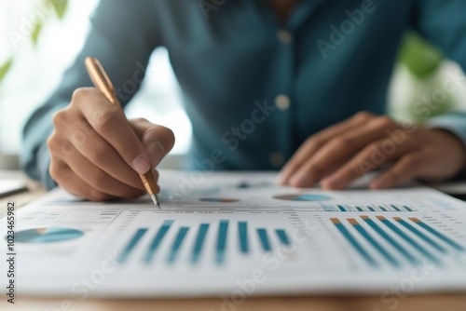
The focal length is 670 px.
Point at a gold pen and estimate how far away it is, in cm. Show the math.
Location: (111, 98)
Edges: (90, 57), (159, 208)
Span in the image = √((159 − 90)² + (208 − 57)²) = 166 px
Real span ≈ 12.5 cm
Distance from the camera = focal length × real span / span in the image = 670 × 12.5 / 166 = 50.5 cm
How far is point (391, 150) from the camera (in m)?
0.568
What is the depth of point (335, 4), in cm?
73.3
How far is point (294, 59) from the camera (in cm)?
72.0
